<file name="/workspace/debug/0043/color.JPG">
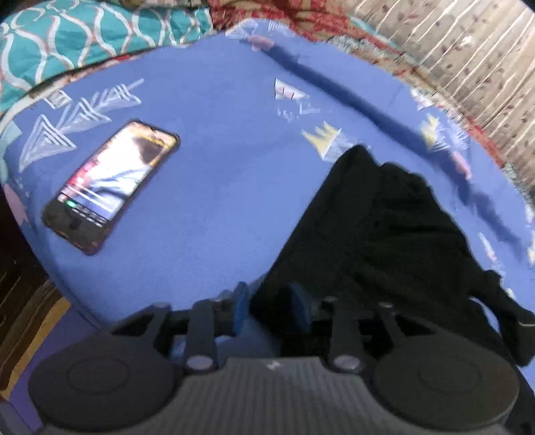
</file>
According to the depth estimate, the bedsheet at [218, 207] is 9 in from the camera.
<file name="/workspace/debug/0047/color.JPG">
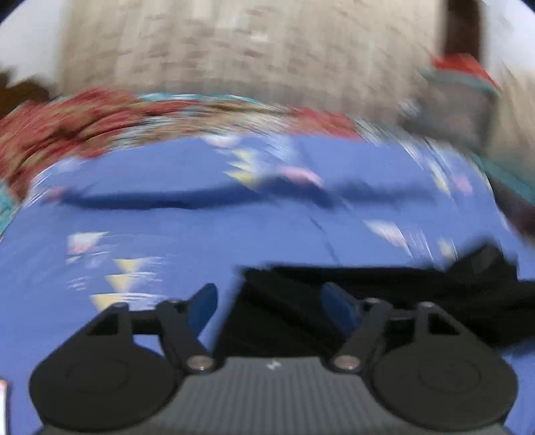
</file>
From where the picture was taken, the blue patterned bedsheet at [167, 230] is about 15 in away.
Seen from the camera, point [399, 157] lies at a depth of 24 in.
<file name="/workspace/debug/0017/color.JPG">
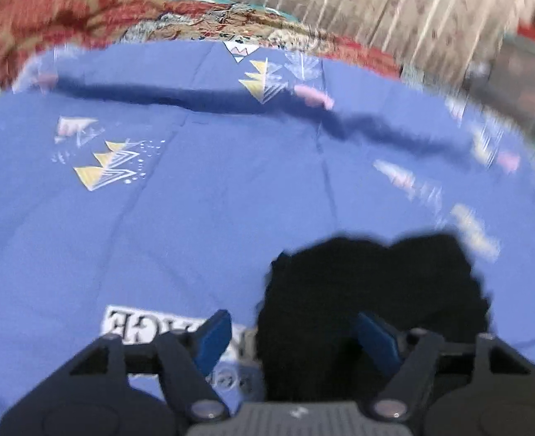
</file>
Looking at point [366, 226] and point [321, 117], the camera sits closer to point [366, 226].
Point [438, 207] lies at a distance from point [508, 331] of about 10 in.
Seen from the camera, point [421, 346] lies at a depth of 3 in.
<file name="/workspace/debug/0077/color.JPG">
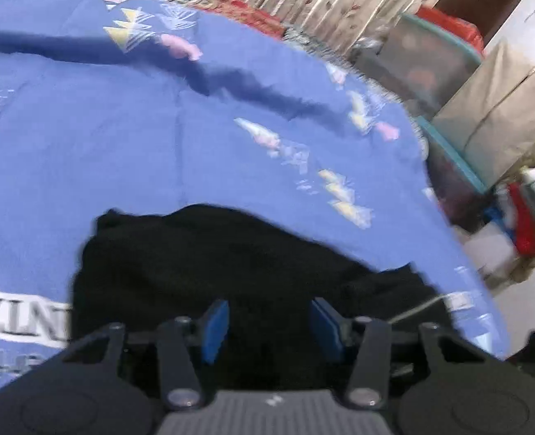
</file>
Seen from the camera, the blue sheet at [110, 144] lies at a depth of 12 in.
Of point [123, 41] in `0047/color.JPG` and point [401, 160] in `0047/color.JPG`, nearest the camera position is point [401, 160] in `0047/color.JPG`.
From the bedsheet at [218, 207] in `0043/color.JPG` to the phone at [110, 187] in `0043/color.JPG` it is 4 in.
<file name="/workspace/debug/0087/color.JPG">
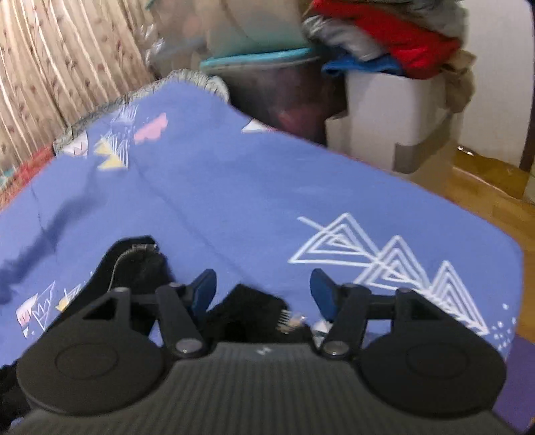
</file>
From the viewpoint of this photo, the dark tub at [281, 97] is 18 in away.
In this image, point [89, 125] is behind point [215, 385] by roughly 19 in.
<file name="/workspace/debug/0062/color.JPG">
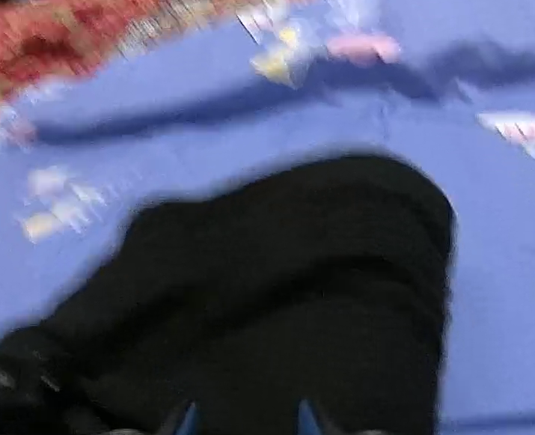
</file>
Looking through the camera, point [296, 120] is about 26 in away.
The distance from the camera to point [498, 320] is 11 in.
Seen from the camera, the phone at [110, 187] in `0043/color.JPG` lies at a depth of 8 in.
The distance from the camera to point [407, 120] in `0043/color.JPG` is 19 in.
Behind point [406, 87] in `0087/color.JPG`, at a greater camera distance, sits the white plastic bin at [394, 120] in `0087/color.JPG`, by 2 in.
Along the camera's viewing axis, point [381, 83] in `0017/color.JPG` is 25 in out.
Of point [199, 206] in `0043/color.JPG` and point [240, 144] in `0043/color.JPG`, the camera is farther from point [240, 144] in `0043/color.JPG`.
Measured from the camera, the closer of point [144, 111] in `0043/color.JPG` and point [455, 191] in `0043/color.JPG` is point [144, 111] in `0043/color.JPG`.
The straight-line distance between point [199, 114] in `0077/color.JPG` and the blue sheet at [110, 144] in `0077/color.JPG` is 7 in.
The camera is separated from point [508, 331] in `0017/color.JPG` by 11 in.
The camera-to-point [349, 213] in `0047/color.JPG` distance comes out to 20 in.
